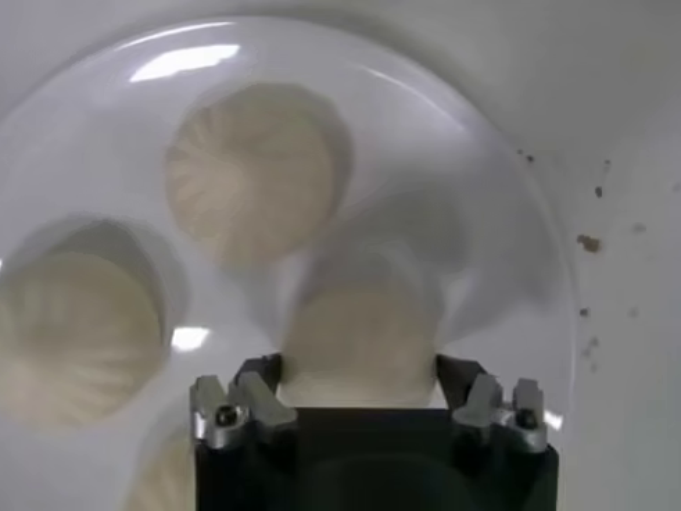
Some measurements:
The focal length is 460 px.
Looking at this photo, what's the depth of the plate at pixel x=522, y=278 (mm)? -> 242
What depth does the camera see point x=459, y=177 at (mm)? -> 240
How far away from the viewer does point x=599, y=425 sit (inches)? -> 10.0
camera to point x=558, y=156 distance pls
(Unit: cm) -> 25.3
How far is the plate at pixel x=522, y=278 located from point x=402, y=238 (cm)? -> 6.6
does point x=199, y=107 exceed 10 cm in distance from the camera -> Yes.
